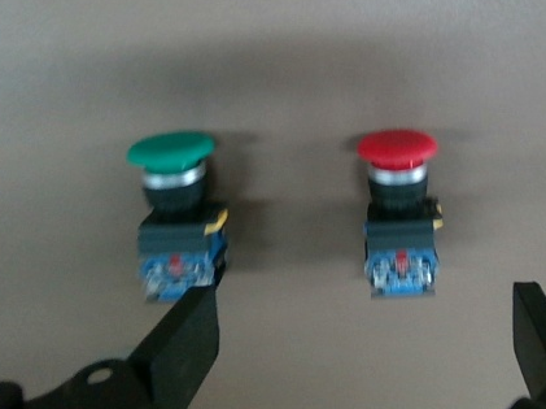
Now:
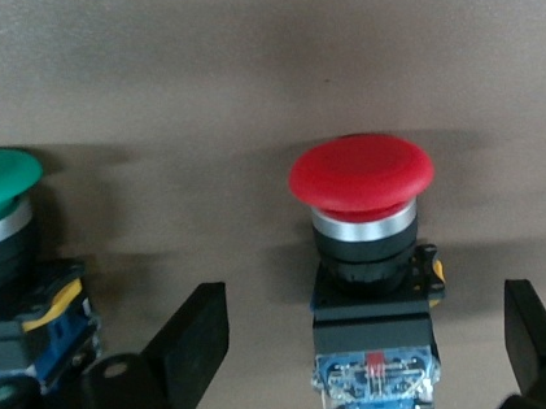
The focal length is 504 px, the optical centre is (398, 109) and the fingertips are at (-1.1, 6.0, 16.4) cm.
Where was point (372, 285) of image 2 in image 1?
[401, 212]
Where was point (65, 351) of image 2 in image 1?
[218, 253]
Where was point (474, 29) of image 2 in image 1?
[462, 70]
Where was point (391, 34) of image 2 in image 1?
[414, 71]
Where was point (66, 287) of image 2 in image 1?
[220, 214]
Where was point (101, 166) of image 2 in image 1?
[241, 145]
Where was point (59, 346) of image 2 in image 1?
[216, 248]
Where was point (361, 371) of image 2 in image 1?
[393, 265]
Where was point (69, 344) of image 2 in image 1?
[217, 251]
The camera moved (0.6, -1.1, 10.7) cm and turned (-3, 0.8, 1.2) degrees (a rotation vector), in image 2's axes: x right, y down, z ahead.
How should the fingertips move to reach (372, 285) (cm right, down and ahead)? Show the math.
In image 1: (401, 212)
Lens distortion: small
Corrected for the turn = (401, 212) rotated by (3, -0.8, -1.2) degrees = (396, 185)
Disparity in y = 185 − 285 = -100 px
Pixels from centre = 185 − 109 = 76 px
Depth = (focal length × move down − pixels from centre × move ahead) / disparity = (504 × (-1.1) − 76 × 10.7) / (-100) = (-554.4 − 813.2) / (-100) = -1367.6 / (-100) = 13.7 cm
Right of the camera = (x − centre x) × depth / focal length = (372 − 398) × 13.7 / 504 = -0.7 cm
Down from the camera = (y − centre y) × depth / focal length = (285 − 109) × 13.7 / 504 = 4.8 cm
From the fingertips = (right, down, depth) − fingertips = (-0.7, 4.8, 13.7) − (-1.1, 6.0, 16.4) = (0.4, -1.2, -2.7) cm
Is that point where the fingertips would close? maybe
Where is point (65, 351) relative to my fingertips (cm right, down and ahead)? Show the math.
In image 1: (218, 253)
Lens distortion: small
Corrected for the turn = (218, 253) rotated by (3, -0.8, -1.2) degrees = (215, 229)
Disparity in x = 215 − 65 = 150 px
Pixels from centre = 215 − 398 = -183 px
Depth = (focal length × move right − pixels from centre × move ahead) / disparity = (504 × 0.6 − (-183) × 10.7) / 150 = (302.4 − (-1958.1)) / 150 = 2260.5 / 150 = 15.1 cm
Right of the camera = (x − centre x) × depth / focal length = (65 − 398) × 15.1 / 504 = -10.0 cm
Down from the camera = (y − centre y) × depth / focal length = (351 − 109) × 15.1 / 504 = 7.3 cm
From the fingertips = (right, down, depth) − fingertips = (-10.0, 7.3, 15.1) − (-1.1, 6.0, 16.4) = (-8.9, 1.3, -1.3) cm
Is that point where the fingertips would close? no
